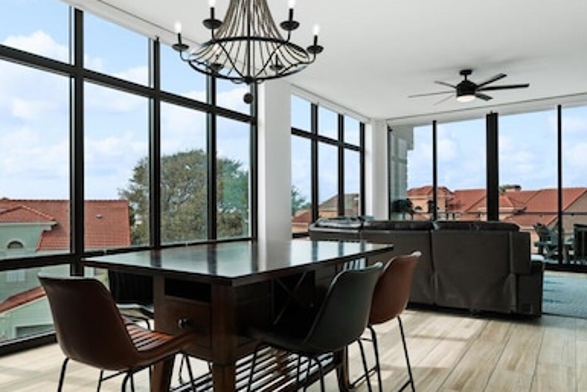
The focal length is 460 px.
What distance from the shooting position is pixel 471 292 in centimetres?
457

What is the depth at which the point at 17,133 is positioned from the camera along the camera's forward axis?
133 inches

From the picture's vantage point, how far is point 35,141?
3499mm

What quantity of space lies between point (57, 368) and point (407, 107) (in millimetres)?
7249

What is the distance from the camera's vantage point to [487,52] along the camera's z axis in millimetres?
5675

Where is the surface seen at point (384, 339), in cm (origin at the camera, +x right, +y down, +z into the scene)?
(73, 117, 381)

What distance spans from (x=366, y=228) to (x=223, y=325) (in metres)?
3.34

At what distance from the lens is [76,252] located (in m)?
3.69

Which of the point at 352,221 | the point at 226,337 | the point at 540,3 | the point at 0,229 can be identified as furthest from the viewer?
the point at 352,221

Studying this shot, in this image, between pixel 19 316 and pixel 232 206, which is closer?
pixel 19 316

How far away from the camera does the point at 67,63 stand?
3708mm

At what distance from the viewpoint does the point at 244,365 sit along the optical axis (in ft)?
8.69

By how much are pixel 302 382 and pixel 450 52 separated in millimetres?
4701

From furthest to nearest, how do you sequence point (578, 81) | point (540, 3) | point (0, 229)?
point (578, 81)
point (540, 3)
point (0, 229)

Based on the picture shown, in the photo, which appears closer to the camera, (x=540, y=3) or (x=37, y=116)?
(x=37, y=116)

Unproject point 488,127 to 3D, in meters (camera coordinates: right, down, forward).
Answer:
(3.55, -1.25, 8.86)

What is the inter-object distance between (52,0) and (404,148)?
747 cm

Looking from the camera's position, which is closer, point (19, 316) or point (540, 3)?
point (19, 316)

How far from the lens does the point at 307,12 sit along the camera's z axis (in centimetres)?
434

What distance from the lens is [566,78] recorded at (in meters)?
6.90

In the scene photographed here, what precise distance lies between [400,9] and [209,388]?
12.0 ft

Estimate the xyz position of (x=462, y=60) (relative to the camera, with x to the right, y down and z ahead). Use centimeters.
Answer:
(206, -166, 594)

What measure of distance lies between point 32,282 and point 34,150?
3.43 ft
